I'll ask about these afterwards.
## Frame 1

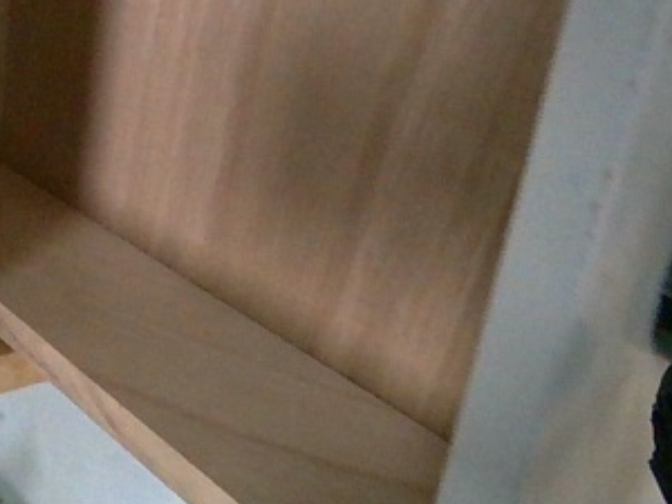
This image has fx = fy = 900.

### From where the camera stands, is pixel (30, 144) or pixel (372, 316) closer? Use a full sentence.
Measured from the camera, the closer of pixel (30, 144) and pixel (372, 316) is pixel (372, 316).

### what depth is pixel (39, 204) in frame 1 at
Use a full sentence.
The camera sees pixel (39, 204) in frame 1 at a depth of 26.4 cm.

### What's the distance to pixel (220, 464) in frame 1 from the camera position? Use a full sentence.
Looking through the camera, pixel (220, 464) in frame 1 is about 16.5 cm away.

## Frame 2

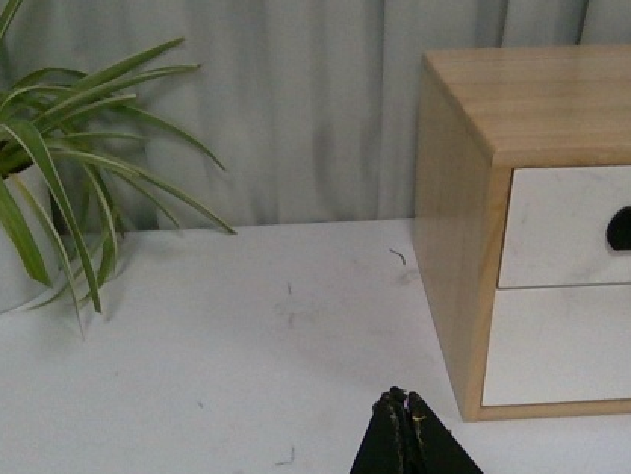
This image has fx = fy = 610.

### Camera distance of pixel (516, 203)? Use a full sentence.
The distance from the camera to pixel (516, 203) is 34.1 cm.

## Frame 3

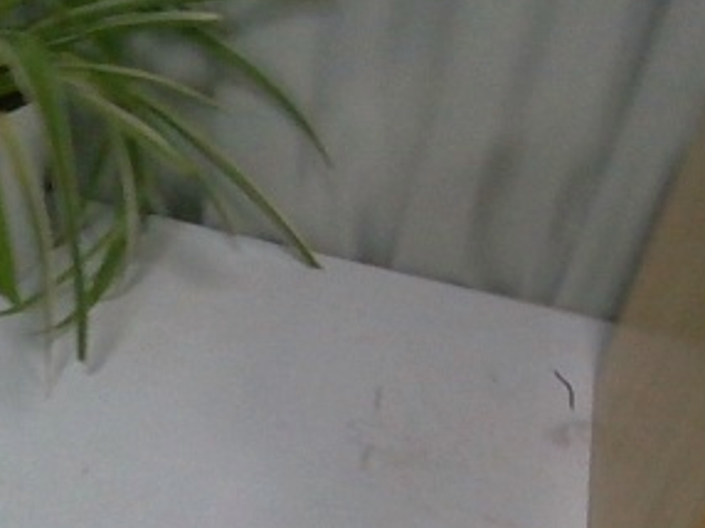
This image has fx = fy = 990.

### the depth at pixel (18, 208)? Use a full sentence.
The camera's distance to pixel (18, 208) comes out to 54.4 cm.

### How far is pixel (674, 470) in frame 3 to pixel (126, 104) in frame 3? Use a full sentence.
As the crow flies, pixel (674, 470) in frame 3 to pixel (126, 104) in frame 3 is 36.7 cm.

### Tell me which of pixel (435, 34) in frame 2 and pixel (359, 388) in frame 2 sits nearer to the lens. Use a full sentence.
Comparing pixel (435, 34) in frame 2 with pixel (359, 388) in frame 2, the nearer to the camera is pixel (359, 388) in frame 2.

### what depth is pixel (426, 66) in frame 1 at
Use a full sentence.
The z-distance from the camera to pixel (426, 66) in frame 1 is 17.6 cm.

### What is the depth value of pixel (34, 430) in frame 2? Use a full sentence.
The camera is separated from pixel (34, 430) in frame 2 by 43.7 cm.

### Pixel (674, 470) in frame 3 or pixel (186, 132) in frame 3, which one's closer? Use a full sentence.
Between pixel (186, 132) in frame 3 and pixel (674, 470) in frame 3, the lens is nearest to pixel (674, 470) in frame 3.

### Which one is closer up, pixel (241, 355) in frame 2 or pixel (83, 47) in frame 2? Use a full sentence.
Looking at pixel (241, 355) in frame 2 and pixel (83, 47) in frame 2, the camera sits closer to pixel (241, 355) in frame 2.

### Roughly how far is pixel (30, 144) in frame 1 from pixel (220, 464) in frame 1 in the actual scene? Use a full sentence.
Going straight from pixel (30, 144) in frame 1 to pixel (220, 464) in frame 1 covers 15.6 cm.

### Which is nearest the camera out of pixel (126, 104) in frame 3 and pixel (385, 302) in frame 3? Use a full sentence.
Depth-wise, of pixel (126, 104) in frame 3 and pixel (385, 302) in frame 3, the nearer is pixel (126, 104) in frame 3.

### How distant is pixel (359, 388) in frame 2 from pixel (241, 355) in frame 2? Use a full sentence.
distance from pixel (241, 355) in frame 2 to pixel (359, 388) in frame 2 is roughly 10.6 cm

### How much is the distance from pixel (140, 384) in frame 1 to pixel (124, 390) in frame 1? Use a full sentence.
The straight-line distance between pixel (140, 384) in frame 1 and pixel (124, 390) in frame 1 is 0.5 cm.

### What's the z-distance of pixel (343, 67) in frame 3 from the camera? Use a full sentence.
By my estimate, pixel (343, 67) in frame 3 is 62.6 cm from the camera.

